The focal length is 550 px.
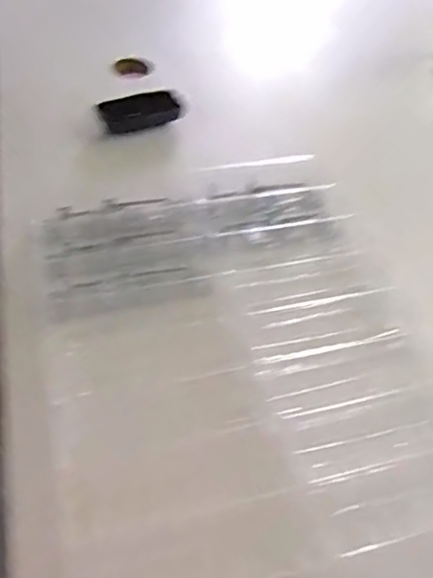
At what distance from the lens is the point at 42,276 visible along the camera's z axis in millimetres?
531

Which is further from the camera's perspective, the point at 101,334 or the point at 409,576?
the point at 101,334

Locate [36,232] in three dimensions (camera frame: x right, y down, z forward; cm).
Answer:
(-18.2, -5.7, 55.9)

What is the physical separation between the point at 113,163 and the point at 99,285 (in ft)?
0.619

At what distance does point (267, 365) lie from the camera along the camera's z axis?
48.3cm

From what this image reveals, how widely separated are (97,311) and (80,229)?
0.102m

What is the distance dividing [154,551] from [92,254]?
285mm

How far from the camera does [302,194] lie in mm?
620

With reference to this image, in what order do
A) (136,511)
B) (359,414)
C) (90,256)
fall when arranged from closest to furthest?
(136,511) < (359,414) < (90,256)

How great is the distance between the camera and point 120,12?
1045mm

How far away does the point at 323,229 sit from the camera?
59.4 centimetres

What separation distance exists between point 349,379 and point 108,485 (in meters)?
0.217

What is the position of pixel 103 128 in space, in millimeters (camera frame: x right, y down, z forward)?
(-142, -201, 692)

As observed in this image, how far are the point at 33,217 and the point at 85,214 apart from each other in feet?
0.169

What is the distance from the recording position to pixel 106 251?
0.558 m

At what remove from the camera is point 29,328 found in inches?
19.44

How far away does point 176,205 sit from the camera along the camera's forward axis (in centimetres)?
60.8

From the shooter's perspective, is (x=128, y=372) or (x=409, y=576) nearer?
(x=409, y=576)

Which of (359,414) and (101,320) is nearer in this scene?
(359,414)

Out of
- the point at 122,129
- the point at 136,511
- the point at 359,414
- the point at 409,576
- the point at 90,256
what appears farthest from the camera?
the point at 122,129

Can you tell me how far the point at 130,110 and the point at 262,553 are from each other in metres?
0.536

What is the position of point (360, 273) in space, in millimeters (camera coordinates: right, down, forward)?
(148, -16, 563)

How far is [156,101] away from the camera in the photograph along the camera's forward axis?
709mm
